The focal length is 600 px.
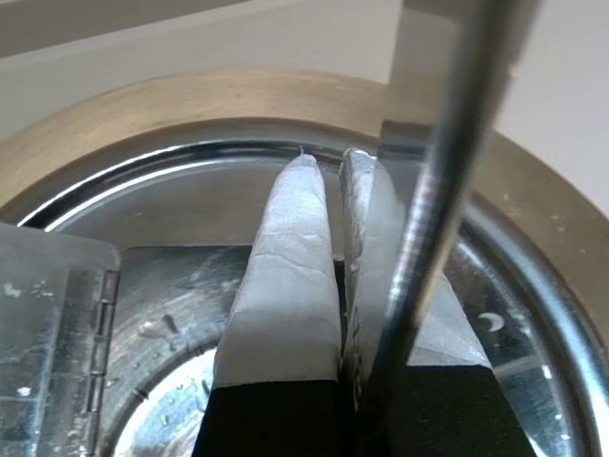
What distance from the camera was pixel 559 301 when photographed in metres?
0.21

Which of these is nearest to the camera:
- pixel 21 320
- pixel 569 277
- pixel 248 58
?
pixel 21 320

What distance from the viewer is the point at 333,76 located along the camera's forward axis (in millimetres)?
265

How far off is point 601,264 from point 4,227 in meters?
0.21

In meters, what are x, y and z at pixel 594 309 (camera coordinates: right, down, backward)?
(0.101, 0.028, -0.213)

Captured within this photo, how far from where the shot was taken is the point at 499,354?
0.21 metres

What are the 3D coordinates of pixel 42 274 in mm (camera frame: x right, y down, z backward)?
(-81, 14, -180)

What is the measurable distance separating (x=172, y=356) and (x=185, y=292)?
24mm

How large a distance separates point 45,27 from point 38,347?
0.582ft

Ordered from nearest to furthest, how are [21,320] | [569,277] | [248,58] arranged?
1. [21,320]
2. [569,277]
3. [248,58]

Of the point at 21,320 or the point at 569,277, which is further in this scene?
the point at 569,277

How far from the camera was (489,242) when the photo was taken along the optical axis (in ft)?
0.74

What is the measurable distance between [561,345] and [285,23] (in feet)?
0.64

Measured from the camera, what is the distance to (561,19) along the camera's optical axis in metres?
0.30

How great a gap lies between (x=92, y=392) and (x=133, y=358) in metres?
0.03

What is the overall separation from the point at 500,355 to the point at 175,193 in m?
0.14

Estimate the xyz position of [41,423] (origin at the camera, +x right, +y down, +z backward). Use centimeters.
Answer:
(-7.2, 5.3, -16.1)

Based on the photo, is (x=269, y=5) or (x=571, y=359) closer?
(x=571, y=359)

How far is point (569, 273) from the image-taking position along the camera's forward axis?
22.0 cm

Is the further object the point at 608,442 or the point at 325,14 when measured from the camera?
the point at 325,14

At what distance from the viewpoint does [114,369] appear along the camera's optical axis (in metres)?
0.20

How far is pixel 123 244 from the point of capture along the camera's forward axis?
225mm

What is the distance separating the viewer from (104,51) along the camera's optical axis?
0.28 metres
